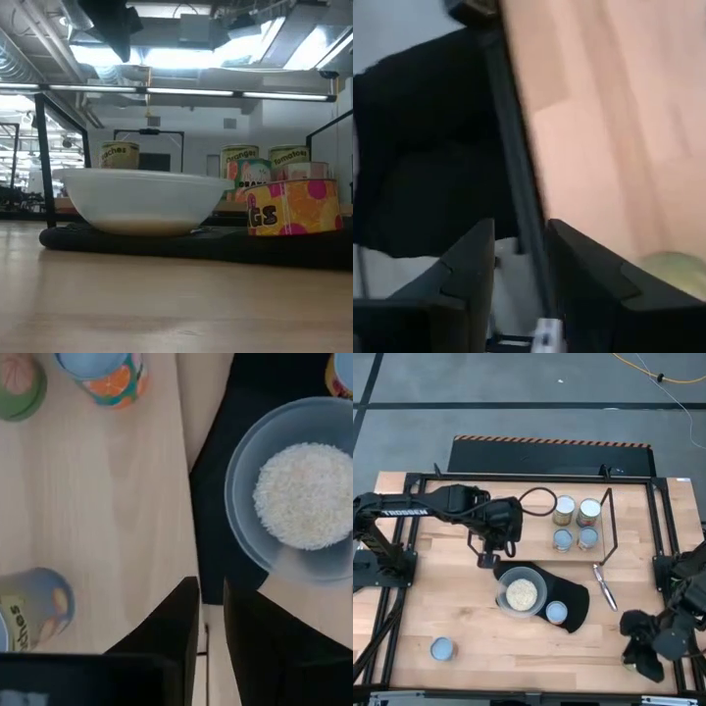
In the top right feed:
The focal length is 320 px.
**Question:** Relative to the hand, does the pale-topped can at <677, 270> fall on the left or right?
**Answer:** The pale-topped can at <677, 270>? right.

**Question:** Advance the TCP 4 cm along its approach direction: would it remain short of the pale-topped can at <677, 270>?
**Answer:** yes

